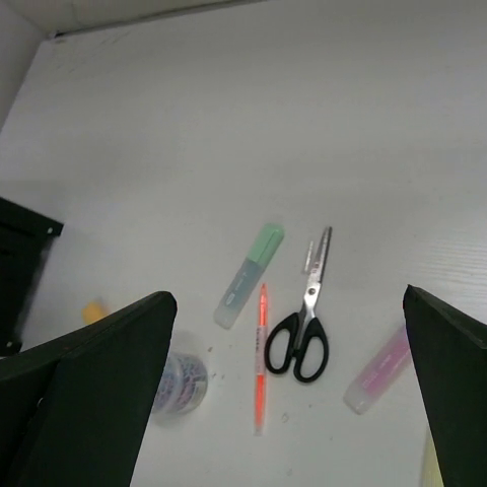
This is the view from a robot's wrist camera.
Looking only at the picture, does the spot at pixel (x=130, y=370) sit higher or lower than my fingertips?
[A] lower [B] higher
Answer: [A]
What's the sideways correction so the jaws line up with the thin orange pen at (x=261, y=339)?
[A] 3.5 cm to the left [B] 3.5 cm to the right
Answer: [A]
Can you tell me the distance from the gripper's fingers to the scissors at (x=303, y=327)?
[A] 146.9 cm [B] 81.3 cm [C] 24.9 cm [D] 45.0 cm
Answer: [C]
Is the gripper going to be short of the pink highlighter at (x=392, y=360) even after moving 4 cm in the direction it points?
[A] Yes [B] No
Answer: [A]
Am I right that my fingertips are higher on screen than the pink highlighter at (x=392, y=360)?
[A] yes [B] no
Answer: [A]
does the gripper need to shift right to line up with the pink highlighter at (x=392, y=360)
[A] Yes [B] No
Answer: [A]
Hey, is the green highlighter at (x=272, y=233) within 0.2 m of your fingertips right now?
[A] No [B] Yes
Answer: [A]
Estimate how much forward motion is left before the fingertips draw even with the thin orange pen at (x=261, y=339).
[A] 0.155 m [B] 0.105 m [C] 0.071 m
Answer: [B]
